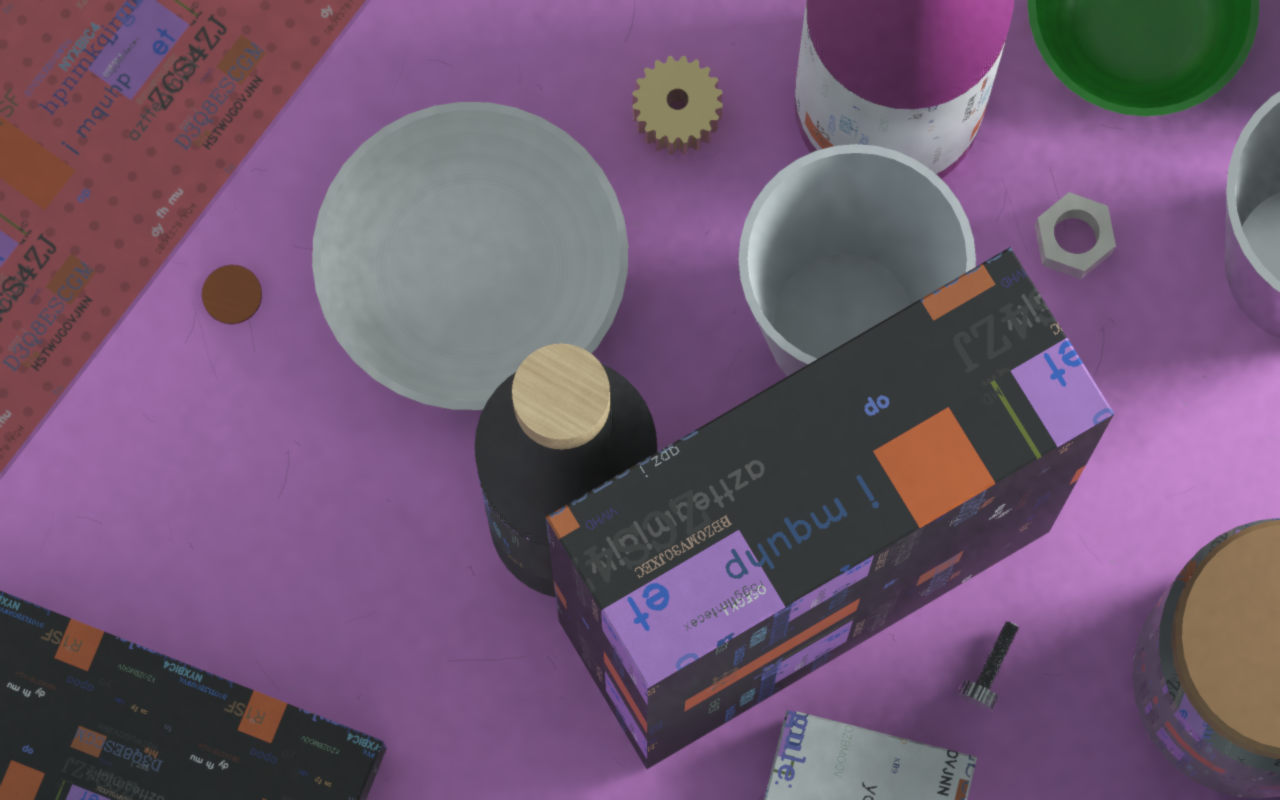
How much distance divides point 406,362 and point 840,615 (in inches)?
8.42

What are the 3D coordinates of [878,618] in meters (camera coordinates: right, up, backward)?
(0.082, -0.076, -1.546)

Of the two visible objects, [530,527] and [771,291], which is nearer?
[530,527]

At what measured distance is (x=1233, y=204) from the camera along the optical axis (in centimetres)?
151.3

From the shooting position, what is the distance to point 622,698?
1495mm

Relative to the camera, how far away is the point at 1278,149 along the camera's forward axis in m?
1.57

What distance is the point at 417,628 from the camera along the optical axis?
159.2 centimetres

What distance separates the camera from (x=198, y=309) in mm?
1615

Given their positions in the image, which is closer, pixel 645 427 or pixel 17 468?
pixel 645 427

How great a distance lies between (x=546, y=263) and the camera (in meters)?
1.61

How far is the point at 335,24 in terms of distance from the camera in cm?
258.5

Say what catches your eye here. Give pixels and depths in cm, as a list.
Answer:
- coin (231, 294): 161.4 cm
- bolt (989, 671): 157.9 cm

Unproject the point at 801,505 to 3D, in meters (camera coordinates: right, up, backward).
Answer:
(0.050, -0.032, -1.372)

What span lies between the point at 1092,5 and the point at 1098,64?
0.02 m

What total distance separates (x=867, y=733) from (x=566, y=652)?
11.4cm

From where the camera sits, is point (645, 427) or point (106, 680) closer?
point (645, 427)

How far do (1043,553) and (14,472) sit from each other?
37.0cm

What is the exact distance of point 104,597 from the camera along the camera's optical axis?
5.231 feet
